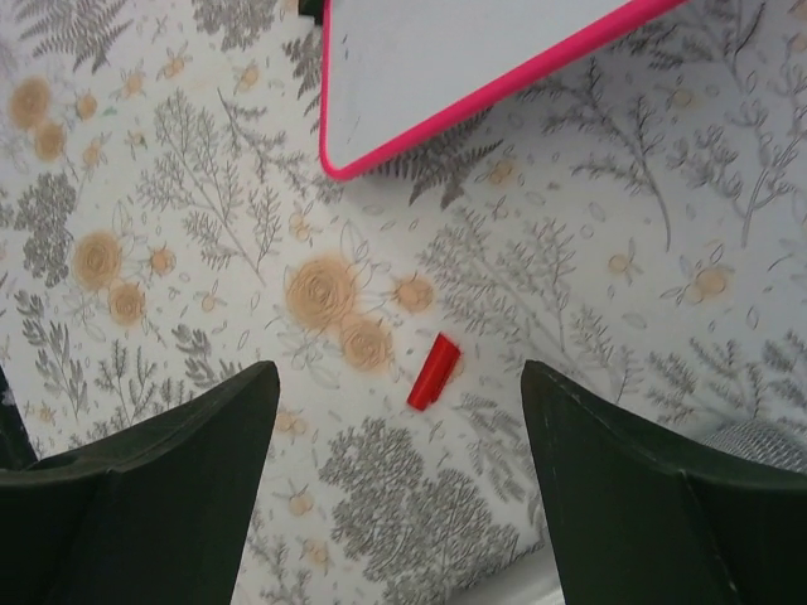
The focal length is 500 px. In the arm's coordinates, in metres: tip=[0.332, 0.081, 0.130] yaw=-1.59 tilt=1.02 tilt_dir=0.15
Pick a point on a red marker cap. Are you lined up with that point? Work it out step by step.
Red marker cap: pixel (444, 356)
Where the gripper would land if it went straight down: (458, 371)
Offset right in the image ≈ -0.006 m
Offset up in the image ≈ 0.007 m
Image right, in the arm's axes = (cos(yaw), sin(yaw)) = (cos(-1.59), sin(-1.59)) = (-0.019, -1.000)
Image up, in the arm's axes = (-sin(yaw), cos(yaw)) = (1.000, -0.019)
Move = offset right × image right + offset up × image up = -0.006 × (-0.019, -1.000) + 0.007 × (1.000, -0.019) = (0.007, 0.006) m
Goal = tip + move = (0.332, 0.081) + (0.007, 0.006) = (0.339, 0.087) m
Length of the move = √(0.007² + 0.006²) = 0.009 m
Lined up (within 0.02 m)? 0.009 < 0.02, so yes
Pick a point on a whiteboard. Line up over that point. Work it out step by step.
Whiteboard: pixel (407, 62)
Where the gripper would land if it went straight down: (458, 371)
Offset right in the image ≈ -0.010 m
Offset up in the image ≈ 0.131 m
Image right, in the arm's axes = (cos(yaw), sin(yaw)) = (cos(-1.59), sin(-1.59)) = (-0.019, -1.000)
Image up, in the arm's axes = (-sin(yaw), cos(yaw)) = (1.000, -0.019)
Move = offset right × image right + offset up × image up = -0.010 × (-0.019, -1.000) + 0.131 × (1.000, -0.019) = (0.131, 0.008) m
Goal = tip + move = (0.332, 0.081) + (0.131, 0.008) = (0.463, 0.089) m
Length of the move = √(0.131² + 0.008²) = 0.131 m
Lined up before the move (within 0.02 m)? 0.131 ≥ 0.02, so no
